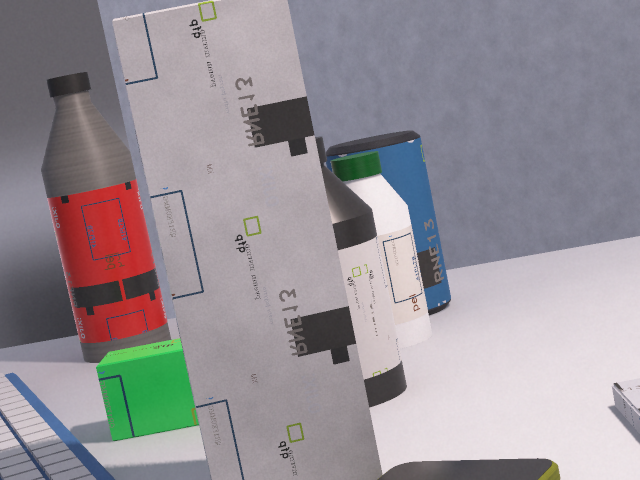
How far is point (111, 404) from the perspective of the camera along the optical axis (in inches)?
27.83

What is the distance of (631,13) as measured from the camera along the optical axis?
4157 mm

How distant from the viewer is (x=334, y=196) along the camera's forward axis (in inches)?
26.46

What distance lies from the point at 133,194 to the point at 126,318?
90 millimetres

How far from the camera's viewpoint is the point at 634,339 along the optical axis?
703 mm

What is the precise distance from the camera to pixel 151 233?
614.5 cm

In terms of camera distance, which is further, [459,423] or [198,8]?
[459,423]

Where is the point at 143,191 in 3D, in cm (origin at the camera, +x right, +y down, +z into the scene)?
(-82.2, -22.6, 611.5)

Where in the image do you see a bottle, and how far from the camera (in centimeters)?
(100, 227), 93.2 centimeters

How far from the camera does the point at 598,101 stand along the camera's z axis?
4314mm

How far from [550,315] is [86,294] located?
13.29 inches

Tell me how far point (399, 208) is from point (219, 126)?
29.6cm

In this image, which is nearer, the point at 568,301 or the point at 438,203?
the point at 568,301

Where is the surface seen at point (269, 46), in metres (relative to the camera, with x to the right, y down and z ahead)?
(-0.020, -0.076, 0.513)

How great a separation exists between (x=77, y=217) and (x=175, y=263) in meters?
0.432

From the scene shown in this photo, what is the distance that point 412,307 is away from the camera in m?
0.798

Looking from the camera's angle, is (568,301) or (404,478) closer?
(404,478)

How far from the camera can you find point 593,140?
14.307 ft
